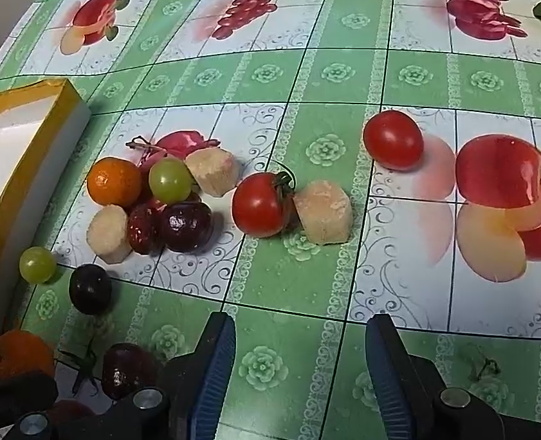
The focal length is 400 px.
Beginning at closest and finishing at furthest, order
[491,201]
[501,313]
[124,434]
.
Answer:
1. [124,434]
2. [501,313]
3. [491,201]

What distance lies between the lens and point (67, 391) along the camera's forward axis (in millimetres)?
188

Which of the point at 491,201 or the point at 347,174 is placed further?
the point at 347,174

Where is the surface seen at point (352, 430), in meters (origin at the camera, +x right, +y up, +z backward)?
(0.033, -0.088, -0.147)

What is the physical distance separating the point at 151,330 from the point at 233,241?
6.4cm

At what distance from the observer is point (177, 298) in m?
0.20

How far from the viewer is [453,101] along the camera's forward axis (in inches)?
8.59

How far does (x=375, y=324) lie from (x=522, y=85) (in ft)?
0.67

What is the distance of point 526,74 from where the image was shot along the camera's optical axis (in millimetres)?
215

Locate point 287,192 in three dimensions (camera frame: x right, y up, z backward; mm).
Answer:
(8, 13, -182)

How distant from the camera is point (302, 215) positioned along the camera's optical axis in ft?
0.60

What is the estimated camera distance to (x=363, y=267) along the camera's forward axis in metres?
0.18

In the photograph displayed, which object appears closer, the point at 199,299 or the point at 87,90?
the point at 199,299

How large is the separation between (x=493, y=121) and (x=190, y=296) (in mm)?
199

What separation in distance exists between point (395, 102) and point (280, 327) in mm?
151

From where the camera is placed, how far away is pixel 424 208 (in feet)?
0.62

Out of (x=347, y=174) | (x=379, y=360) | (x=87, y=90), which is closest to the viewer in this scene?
(x=379, y=360)

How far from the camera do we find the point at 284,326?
179mm

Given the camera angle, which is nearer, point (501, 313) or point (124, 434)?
point (124, 434)

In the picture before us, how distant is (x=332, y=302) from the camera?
0.586 feet

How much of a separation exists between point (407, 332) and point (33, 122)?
14.45 inches

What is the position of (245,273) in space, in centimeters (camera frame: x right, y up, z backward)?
(-1.3, -2.7, -19.8)

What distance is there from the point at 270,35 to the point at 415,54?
0.388 feet
